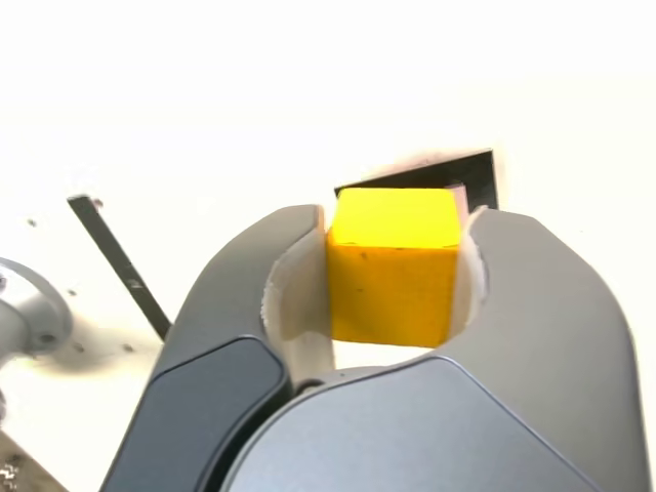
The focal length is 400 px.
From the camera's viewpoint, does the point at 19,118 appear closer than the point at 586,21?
No

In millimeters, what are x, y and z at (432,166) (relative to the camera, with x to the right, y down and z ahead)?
(65, -48, 242)

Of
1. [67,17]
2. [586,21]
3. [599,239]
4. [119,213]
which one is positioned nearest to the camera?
[586,21]

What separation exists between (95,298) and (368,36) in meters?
0.29

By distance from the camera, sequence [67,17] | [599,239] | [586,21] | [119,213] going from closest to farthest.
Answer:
[586,21], [67,17], [599,239], [119,213]

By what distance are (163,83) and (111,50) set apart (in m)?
0.03

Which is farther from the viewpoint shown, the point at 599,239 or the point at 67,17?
the point at 599,239

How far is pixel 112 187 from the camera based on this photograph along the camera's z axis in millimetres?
277

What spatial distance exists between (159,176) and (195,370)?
228 millimetres

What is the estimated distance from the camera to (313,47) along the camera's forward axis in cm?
21.6

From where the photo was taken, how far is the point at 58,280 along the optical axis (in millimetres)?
330

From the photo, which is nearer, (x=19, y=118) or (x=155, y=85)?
(x=155, y=85)

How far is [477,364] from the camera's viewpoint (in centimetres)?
6.1

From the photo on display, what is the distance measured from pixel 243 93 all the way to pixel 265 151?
0.118 ft

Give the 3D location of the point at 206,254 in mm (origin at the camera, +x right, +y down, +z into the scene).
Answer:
(-88, 6, 298)

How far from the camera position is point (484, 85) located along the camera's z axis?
0.708 ft

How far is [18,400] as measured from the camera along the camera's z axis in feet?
1.42

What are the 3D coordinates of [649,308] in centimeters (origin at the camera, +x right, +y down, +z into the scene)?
(22.6, 4.3, 27.5)

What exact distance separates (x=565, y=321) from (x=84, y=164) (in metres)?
0.30

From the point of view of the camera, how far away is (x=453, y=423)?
0.05 m

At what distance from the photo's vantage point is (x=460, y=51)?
209 millimetres

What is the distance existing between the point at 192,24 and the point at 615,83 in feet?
0.75

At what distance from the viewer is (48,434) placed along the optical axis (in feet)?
1.51
